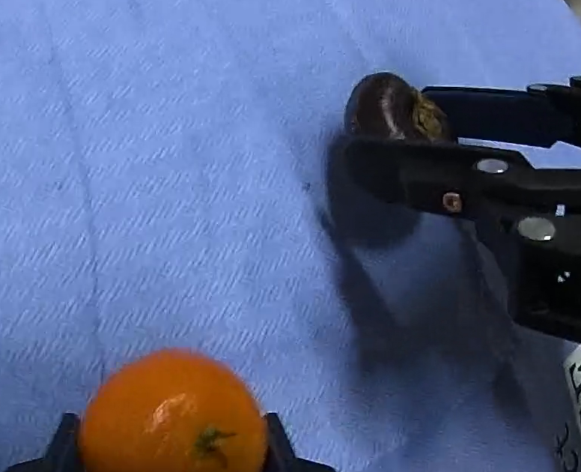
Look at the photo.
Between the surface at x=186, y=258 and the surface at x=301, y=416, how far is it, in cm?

~6.0 centimetres

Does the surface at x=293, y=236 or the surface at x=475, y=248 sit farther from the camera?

The surface at x=475, y=248

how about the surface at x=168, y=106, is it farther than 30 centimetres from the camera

No

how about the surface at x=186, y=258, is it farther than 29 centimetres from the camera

No

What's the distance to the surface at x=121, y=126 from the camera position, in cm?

~13.7 centimetres

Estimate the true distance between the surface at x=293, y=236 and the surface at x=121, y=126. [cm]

~6.5 centimetres

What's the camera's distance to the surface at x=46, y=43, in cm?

~13.4 centimetres

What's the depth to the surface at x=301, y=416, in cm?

~13.6 centimetres

